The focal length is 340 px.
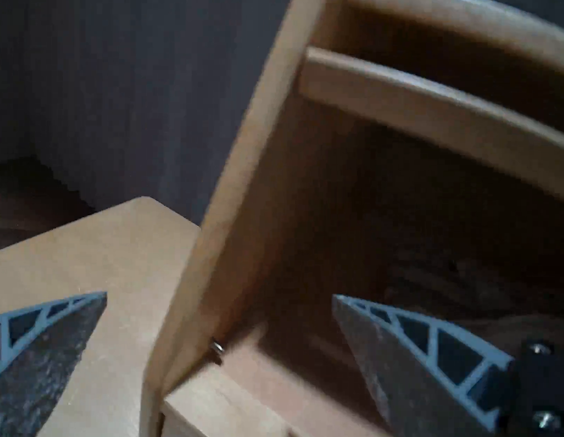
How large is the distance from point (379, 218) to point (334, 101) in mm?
251

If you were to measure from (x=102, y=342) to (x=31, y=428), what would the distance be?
0.32m

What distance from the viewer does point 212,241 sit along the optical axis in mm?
136

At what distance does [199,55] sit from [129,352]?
984mm

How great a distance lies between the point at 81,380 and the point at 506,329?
0.36 m

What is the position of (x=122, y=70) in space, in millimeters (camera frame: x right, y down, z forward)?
(-632, -602, 1246)

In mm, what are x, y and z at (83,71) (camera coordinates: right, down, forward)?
(-897, -680, 1373)

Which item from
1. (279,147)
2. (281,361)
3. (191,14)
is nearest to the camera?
(279,147)

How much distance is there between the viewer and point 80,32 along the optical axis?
1314mm

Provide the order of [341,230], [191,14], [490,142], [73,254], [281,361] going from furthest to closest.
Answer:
[191,14] → [73,254] → [341,230] → [281,361] → [490,142]

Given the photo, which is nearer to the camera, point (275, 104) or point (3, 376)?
point (3, 376)

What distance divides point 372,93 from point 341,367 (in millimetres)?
160

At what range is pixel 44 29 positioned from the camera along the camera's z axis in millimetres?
1439

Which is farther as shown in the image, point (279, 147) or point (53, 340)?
point (279, 147)

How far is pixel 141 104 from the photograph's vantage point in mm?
1250

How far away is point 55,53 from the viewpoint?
4.741 feet

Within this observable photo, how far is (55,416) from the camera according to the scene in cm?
26.5

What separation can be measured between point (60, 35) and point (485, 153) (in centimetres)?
192.3

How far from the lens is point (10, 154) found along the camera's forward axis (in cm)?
181.7

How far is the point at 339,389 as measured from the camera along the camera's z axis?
0.19 metres

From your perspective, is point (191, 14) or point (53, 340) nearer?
point (53, 340)

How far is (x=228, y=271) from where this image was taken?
15.5cm

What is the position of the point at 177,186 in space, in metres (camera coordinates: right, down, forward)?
(-0.400, -0.122, 1.286)
